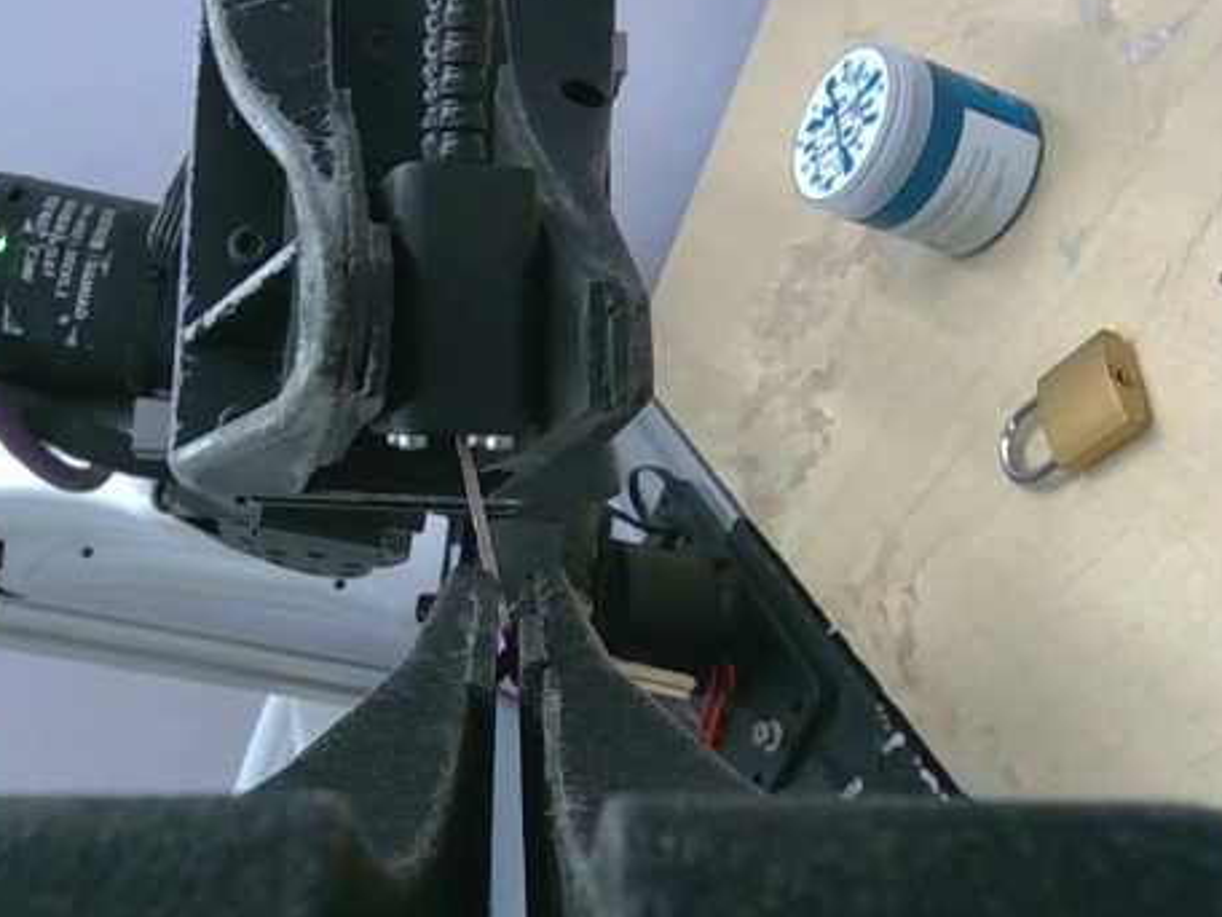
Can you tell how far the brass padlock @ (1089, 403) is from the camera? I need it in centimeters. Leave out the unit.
37.0

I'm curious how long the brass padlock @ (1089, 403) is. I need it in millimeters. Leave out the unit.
59

